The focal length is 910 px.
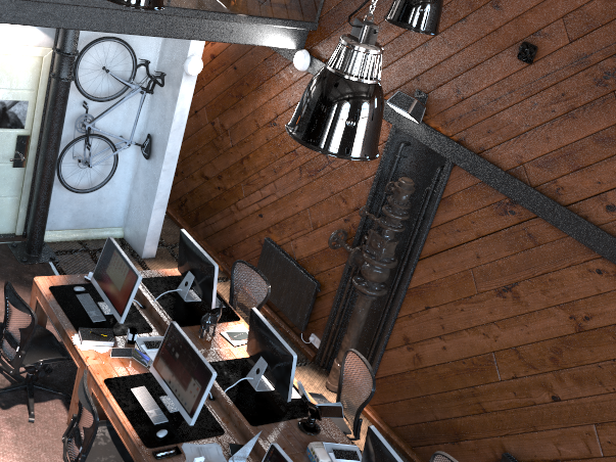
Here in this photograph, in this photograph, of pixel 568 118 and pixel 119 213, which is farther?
pixel 119 213

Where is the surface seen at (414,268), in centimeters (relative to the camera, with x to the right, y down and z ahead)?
(98, 35, 848)

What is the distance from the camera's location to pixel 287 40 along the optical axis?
9394mm

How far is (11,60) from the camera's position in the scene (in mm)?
9224

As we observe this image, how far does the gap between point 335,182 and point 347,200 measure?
26 cm

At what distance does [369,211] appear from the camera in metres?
8.86

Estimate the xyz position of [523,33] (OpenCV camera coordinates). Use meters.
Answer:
(1.73, -1.59, 7.41)

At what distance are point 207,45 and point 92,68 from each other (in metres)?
1.83

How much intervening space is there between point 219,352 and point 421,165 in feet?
8.52

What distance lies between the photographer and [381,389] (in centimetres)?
891

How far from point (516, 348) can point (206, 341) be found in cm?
265

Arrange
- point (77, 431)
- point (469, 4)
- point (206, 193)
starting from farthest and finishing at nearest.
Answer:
point (206, 193), point (469, 4), point (77, 431)

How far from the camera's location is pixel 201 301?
8625 mm

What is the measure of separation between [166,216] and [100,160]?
201 centimetres

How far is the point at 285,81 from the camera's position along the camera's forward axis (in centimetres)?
985

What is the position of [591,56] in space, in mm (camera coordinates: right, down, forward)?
(2126, -1308, 6944)

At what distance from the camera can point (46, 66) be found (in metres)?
9.45

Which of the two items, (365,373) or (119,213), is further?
(119,213)

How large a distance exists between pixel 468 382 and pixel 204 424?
2.45 m

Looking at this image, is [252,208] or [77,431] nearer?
[77,431]

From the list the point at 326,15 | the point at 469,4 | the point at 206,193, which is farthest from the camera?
the point at 206,193

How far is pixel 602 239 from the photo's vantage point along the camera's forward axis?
6901mm

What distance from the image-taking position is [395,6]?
6881 mm
